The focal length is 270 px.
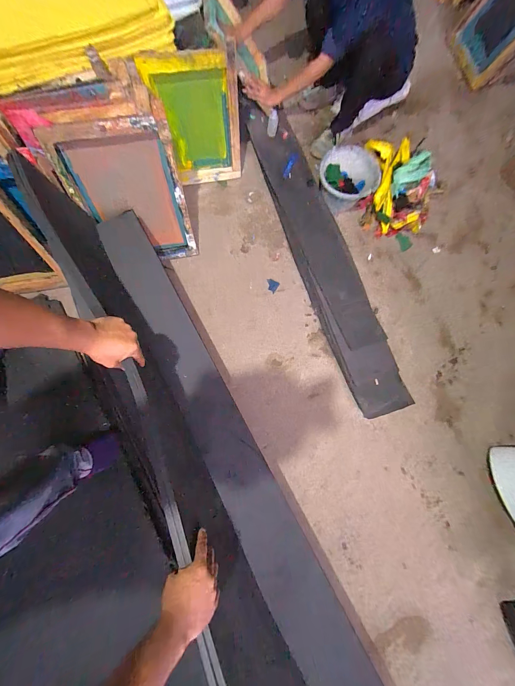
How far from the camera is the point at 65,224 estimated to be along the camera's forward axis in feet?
2.839

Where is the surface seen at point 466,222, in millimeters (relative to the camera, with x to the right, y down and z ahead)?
(922, -533, 1212)

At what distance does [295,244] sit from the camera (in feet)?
3.813

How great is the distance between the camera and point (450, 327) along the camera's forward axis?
1.109 meters

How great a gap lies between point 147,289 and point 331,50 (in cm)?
111.3

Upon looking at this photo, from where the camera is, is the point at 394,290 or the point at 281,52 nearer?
the point at 394,290

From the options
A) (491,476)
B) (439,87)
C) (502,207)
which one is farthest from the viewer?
(439,87)

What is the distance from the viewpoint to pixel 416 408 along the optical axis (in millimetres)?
1019

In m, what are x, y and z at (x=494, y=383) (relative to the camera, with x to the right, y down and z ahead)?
(0.943, 0.160, 1.091)

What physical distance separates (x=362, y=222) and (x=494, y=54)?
3.383 ft

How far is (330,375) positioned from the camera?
1039mm

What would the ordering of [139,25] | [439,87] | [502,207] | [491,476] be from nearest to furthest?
[139,25] < [491,476] < [502,207] < [439,87]

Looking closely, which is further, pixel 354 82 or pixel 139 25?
pixel 354 82

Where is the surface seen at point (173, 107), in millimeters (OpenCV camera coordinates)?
(-285, -799, 928)

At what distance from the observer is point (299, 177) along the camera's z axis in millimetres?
1187

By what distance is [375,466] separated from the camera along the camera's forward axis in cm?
99.5

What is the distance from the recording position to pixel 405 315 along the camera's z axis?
1.111 meters

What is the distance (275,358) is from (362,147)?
2.966 ft

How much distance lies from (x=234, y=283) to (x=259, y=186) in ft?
1.449

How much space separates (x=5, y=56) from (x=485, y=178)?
177.7 centimetres

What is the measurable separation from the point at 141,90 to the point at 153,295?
0.621 meters

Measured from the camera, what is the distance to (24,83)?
764 mm
